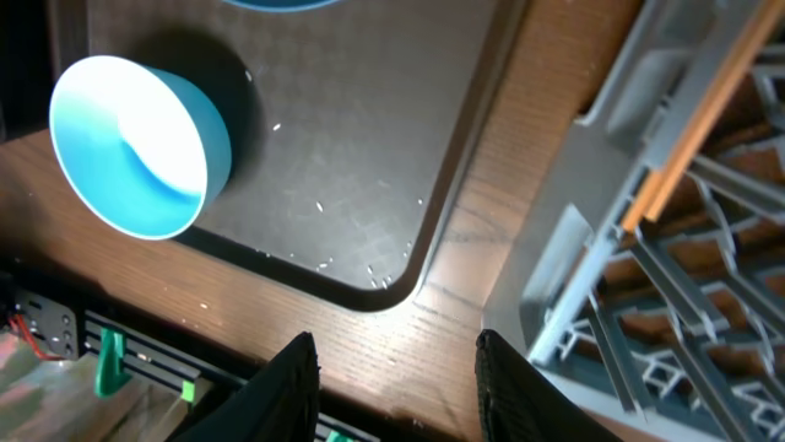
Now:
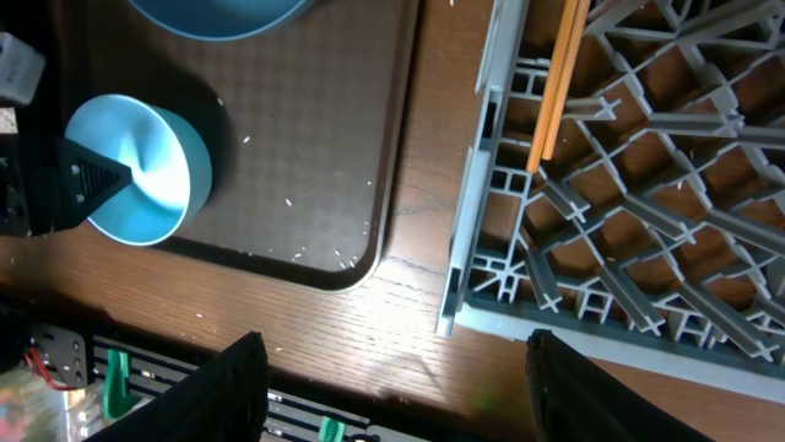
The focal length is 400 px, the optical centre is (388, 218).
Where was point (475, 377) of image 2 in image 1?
hidden
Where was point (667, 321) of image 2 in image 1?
[736, 405]
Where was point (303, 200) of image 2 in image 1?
[337, 207]
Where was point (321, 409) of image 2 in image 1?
[330, 422]
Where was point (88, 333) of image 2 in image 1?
[80, 308]
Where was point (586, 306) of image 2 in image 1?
[648, 377]
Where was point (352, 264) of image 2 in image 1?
[385, 285]
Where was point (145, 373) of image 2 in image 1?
[141, 356]
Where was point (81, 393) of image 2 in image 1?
[71, 365]
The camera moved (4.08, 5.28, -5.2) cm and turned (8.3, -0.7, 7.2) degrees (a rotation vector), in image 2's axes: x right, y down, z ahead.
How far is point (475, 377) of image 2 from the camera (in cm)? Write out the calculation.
In image 1: hidden, so can't triangulate
Depth ≈ 34.6 cm
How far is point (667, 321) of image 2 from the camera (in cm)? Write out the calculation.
In image 1: (736, 405)
Lens distortion: small
With the camera's turn undone = (736, 405) rotated by (-8.3, 0.7, -7.2) degrees = (798, 432)
Disparity in x = 798 − 667 = 131 px
Pixels from centre = 798 − 388 = 410 px
Depth = (focal length × move right − pixels from centre × move ahead) / disparity = (400 × 4.08 − 410 × (-5.2)) / 131 = (1632 − (-2132)) / 131 = 3764 / 131 = 28.7 cm
